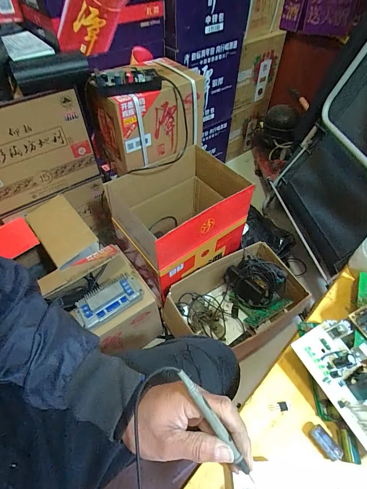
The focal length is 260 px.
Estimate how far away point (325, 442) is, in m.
0.298
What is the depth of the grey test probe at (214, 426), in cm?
26.4
